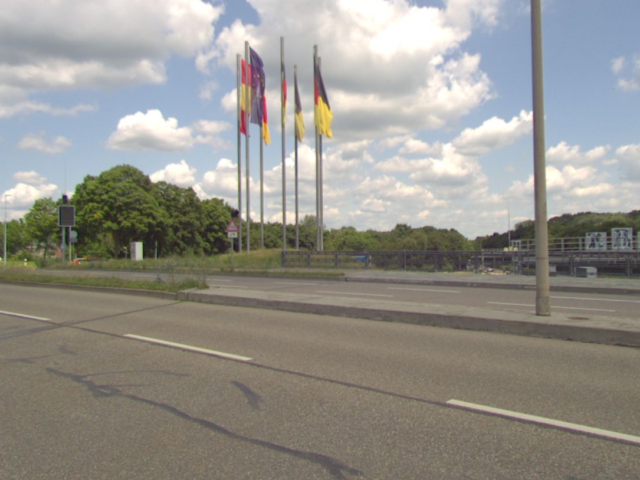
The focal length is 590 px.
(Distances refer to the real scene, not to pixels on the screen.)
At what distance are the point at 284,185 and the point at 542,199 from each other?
43.9 meters

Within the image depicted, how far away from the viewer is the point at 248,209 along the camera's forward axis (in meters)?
53.1

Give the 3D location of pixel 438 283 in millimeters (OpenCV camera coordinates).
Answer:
(4776, 1680, 23484)

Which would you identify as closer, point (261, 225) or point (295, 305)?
point (295, 305)

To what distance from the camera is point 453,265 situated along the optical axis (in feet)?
92.4

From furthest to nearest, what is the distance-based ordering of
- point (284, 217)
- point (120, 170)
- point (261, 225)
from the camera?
point (120, 170)
point (261, 225)
point (284, 217)

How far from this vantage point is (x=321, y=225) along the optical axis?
2257 inches

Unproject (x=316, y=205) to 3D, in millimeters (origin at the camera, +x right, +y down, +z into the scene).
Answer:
(-282, -3083, 53924)

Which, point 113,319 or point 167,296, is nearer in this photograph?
point 113,319

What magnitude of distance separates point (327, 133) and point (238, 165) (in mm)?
9106

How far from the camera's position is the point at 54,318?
1148 centimetres

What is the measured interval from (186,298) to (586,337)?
9456 millimetres

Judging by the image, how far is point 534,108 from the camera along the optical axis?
9.02 m

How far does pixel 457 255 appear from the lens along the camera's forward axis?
28.1m

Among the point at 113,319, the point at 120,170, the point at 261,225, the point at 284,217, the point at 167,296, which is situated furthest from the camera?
the point at 120,170

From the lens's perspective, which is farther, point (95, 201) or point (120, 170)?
point (120, 170)

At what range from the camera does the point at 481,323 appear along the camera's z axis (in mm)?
8887

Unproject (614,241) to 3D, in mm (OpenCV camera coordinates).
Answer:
(21857, 117, 42872)

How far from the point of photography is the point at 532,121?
352 inches

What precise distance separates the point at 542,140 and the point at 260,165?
5175 cm

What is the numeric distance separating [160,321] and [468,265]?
19.7 metres

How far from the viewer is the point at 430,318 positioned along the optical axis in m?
9.46

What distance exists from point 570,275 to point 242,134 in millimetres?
38226
